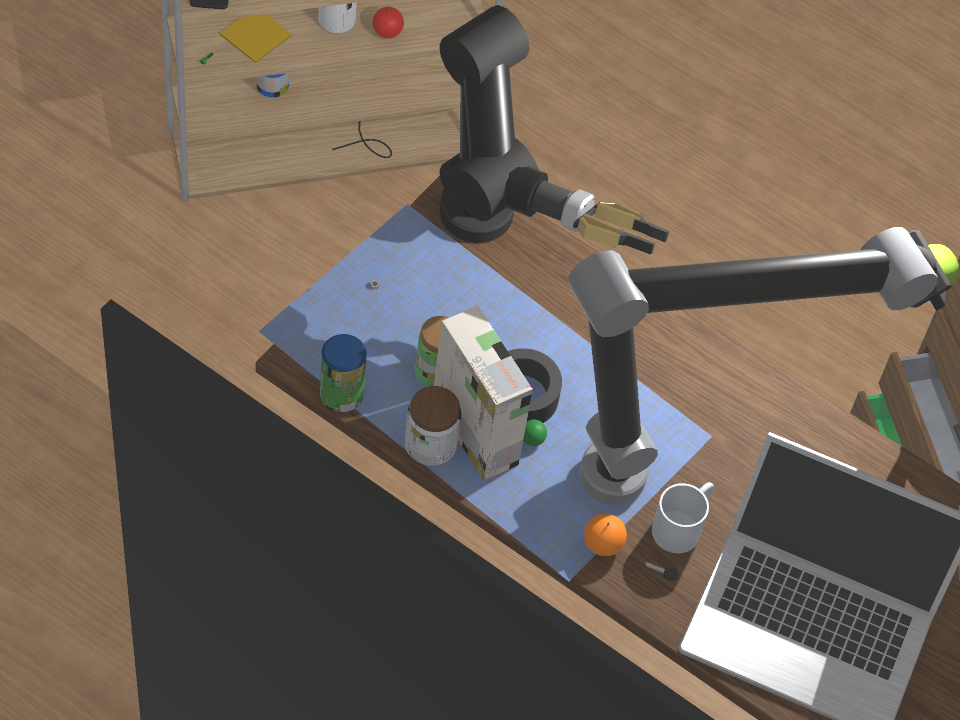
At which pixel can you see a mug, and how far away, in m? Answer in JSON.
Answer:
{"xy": [681, 517], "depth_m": 3.499}

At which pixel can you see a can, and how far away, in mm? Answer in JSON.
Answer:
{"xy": [342, 373], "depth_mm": 3459}

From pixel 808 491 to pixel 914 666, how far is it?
29.3 cm

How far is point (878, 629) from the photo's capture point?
341.4 cm

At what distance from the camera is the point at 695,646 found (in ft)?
11.079

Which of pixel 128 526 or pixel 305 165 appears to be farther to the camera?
pixel 305 165

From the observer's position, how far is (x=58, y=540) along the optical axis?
443.1 cm

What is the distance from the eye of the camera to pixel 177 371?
3035mm

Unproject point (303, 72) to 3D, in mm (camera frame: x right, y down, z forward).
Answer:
(-361, -588, 4838)

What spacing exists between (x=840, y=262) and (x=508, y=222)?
29.54 inches

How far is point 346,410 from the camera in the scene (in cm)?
354.8

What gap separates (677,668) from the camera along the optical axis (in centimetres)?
439.0

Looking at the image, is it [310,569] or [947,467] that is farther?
[947,467]

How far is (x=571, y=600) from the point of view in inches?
175.15

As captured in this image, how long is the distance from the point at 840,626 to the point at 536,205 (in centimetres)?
75.0

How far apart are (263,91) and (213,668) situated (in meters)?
1.483

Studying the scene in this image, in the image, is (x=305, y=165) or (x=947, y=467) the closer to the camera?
(x=947, y=467)

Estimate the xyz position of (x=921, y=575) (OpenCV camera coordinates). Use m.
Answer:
(0.634, 0.310, 3.397)

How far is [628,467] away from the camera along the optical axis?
3427mm
